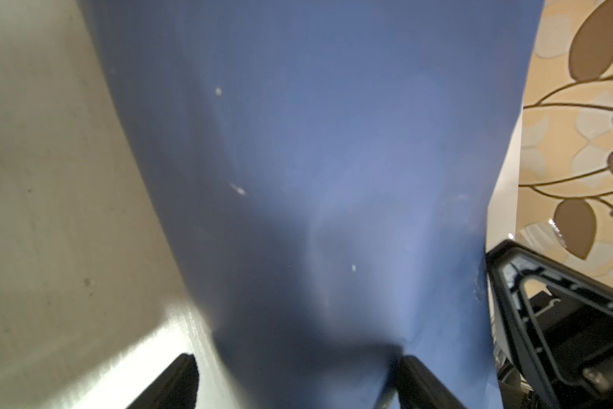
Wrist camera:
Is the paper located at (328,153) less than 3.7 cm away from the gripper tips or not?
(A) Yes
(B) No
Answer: B
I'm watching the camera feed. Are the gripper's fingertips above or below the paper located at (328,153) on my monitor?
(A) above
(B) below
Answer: B
